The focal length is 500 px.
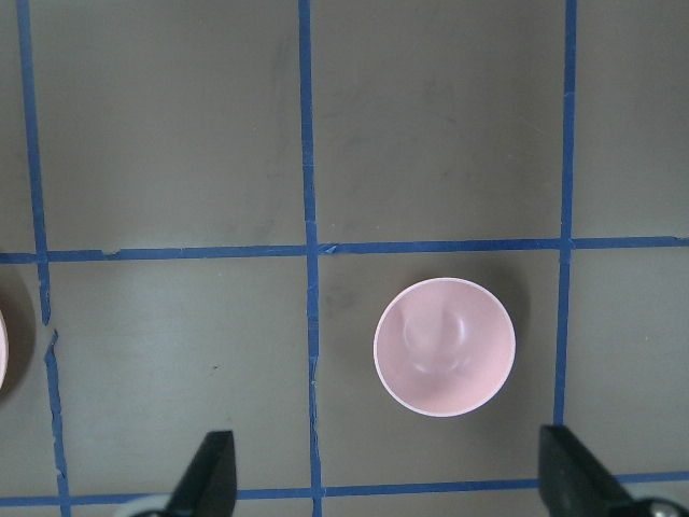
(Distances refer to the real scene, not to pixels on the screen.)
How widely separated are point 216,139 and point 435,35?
8.33 inches

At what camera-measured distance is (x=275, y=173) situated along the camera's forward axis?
1.462 ft

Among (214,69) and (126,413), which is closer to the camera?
(214,69)

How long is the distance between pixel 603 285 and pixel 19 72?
0.56 m

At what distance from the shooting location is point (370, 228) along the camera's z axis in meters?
0.46

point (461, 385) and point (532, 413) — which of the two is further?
point (532, 413)

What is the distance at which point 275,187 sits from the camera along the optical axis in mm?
447

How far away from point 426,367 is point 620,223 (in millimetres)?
224

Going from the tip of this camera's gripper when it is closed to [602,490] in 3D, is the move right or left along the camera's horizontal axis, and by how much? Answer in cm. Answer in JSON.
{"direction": "right", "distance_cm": 4.5}

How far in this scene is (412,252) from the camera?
0.46 metres

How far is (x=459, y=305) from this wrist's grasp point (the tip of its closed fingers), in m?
0.31

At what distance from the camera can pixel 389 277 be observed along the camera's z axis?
0.46 m

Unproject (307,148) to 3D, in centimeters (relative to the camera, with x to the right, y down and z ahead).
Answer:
(-3.4, -10.0, 44.4)

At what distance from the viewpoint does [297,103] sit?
438 mm

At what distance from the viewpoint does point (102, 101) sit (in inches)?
17.04

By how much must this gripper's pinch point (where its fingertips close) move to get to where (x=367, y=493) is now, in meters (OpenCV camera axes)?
(0.009, 0.171, 0.328)

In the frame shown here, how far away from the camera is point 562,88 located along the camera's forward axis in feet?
1.46

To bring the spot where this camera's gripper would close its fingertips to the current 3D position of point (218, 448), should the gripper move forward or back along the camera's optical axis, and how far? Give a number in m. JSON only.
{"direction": "back", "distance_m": 0.028}

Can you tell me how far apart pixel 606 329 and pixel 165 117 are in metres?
0.45

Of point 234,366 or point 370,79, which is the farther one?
point 234,366

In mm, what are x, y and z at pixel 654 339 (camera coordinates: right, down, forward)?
(295, 76, 477)

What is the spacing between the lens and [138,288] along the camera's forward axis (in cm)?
45.4

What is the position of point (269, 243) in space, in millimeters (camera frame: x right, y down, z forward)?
(-69, -15, 454)

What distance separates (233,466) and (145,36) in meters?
0.40

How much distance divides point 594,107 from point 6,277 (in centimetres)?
55.0
